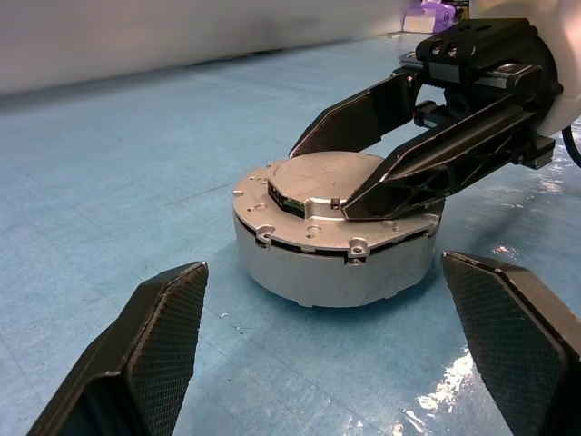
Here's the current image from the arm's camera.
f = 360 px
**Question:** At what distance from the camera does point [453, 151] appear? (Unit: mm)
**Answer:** 123

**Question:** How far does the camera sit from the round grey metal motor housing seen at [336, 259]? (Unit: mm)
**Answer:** 125

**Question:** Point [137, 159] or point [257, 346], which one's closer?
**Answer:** point [257, 346]

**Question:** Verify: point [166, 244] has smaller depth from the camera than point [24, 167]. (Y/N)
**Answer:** Y

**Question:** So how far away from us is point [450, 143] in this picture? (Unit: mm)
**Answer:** 126

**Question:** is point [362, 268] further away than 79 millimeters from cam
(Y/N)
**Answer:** Y

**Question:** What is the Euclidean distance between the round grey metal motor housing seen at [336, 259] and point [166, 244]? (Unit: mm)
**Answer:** 107

